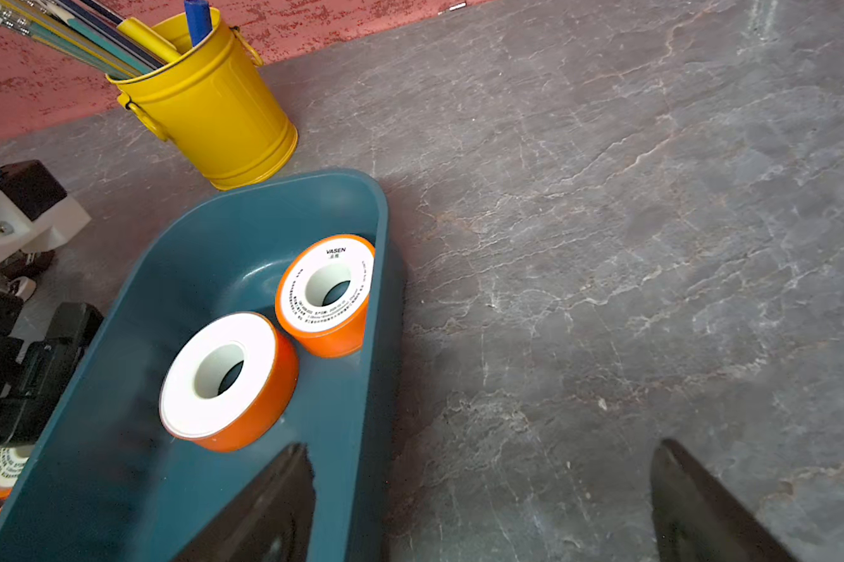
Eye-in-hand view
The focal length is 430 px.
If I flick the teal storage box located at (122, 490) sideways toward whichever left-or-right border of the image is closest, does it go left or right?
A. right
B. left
B
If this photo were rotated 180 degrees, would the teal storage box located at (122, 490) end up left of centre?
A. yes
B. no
B
